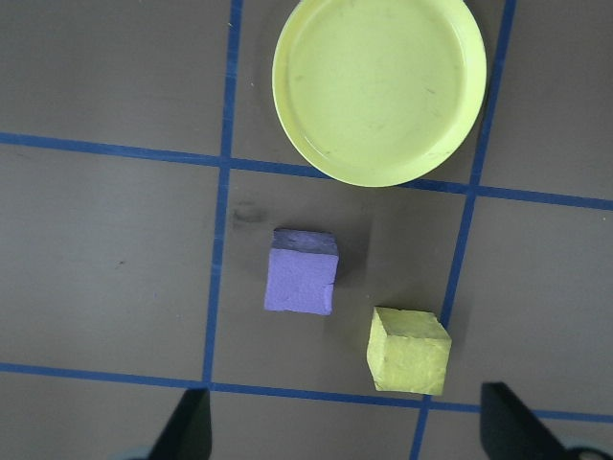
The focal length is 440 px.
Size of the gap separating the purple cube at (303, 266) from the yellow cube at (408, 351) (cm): 5.5
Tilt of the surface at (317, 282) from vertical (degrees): 87
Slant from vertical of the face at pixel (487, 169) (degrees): 90
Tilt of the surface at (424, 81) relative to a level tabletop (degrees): 2
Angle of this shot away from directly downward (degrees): 14
